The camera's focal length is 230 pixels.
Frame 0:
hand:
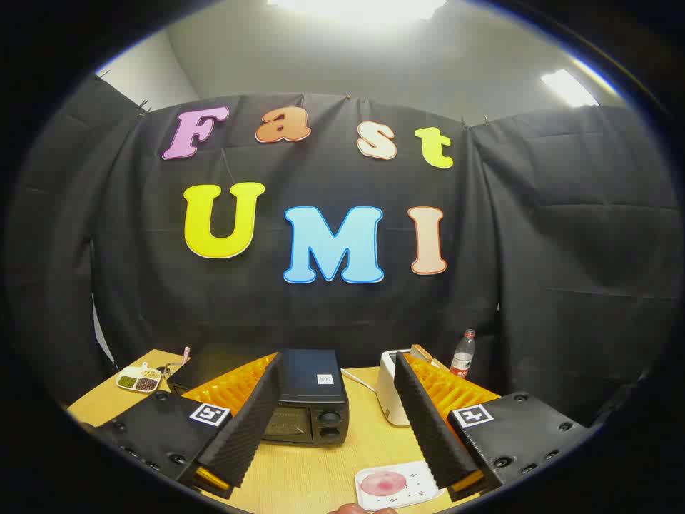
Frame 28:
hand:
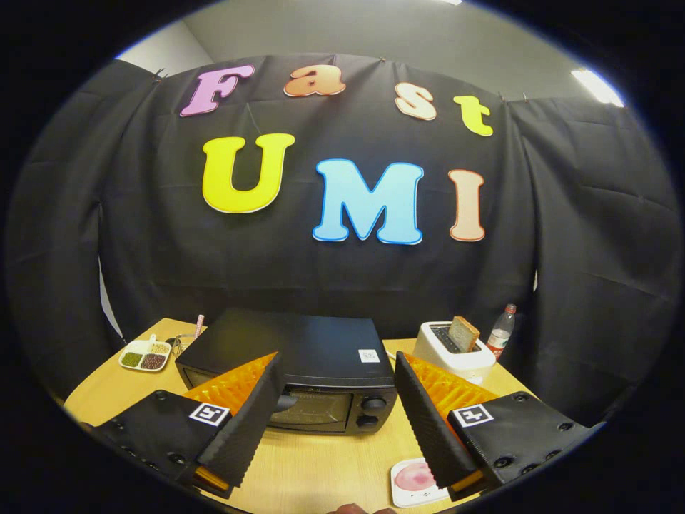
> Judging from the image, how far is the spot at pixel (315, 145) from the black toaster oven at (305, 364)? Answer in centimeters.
~70.3cm
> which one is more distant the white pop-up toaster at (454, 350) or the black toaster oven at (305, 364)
The white pop-up toaster
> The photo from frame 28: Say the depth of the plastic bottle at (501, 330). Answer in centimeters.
~50.8cm
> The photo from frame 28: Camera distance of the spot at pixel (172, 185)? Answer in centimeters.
~58.9cm
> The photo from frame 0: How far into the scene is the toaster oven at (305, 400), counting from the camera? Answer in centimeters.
~29.5cm
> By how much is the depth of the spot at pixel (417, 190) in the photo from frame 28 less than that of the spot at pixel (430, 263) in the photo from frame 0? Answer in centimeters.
15.2cm
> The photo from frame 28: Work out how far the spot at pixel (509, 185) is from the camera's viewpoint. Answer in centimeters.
~74.7cm
